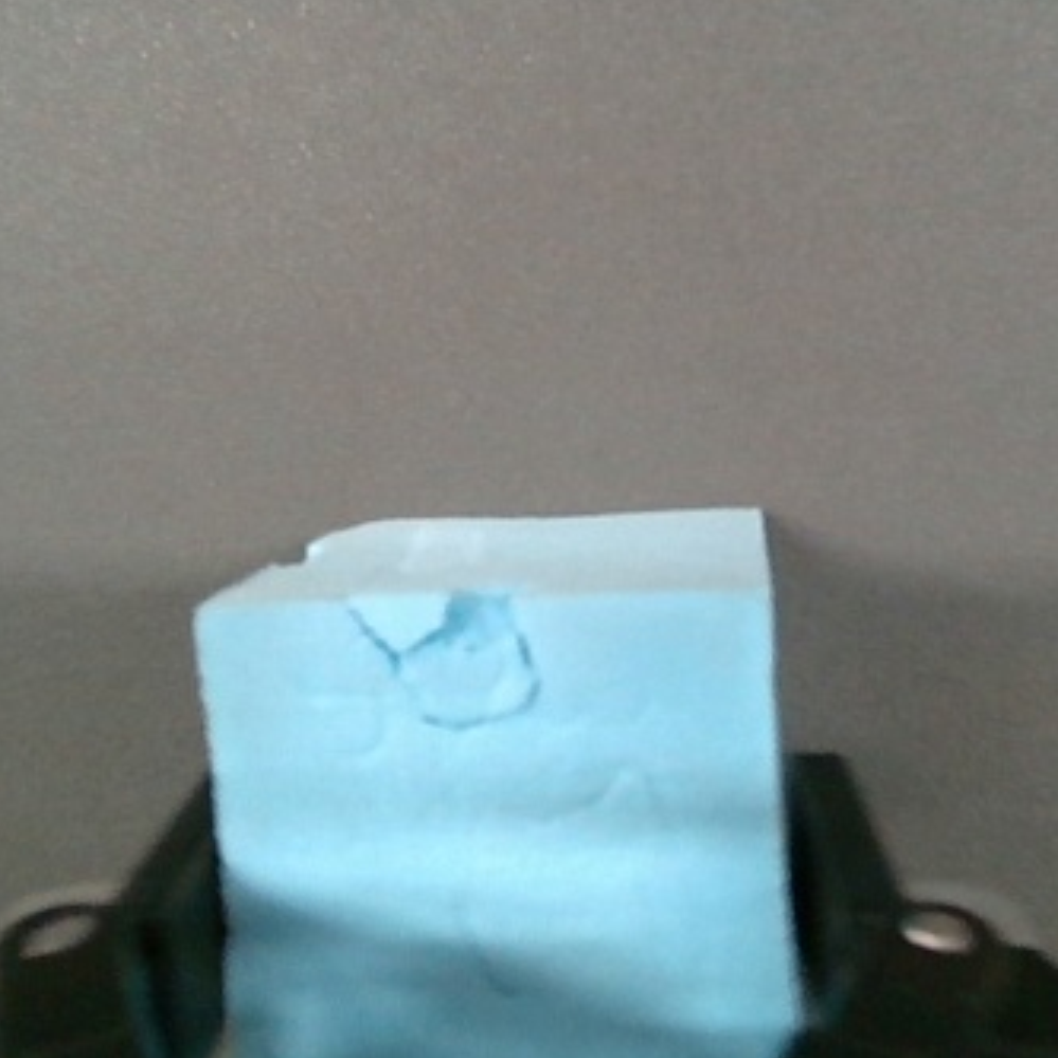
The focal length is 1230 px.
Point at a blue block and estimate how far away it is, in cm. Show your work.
Location: (497, 757)
Opposite edges: (223, 858), (780, 817)
Apparent size = √((780 - 223)² + (858 - 817)²) = 559 px
Physical size ≈ 6.0 cm
Depth = focal length · physical size / apparent size = 1230 · 6.0 / 559 = 13.2 cm
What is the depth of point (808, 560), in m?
0.178
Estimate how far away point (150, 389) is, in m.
0.185
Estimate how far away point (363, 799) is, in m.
0.129
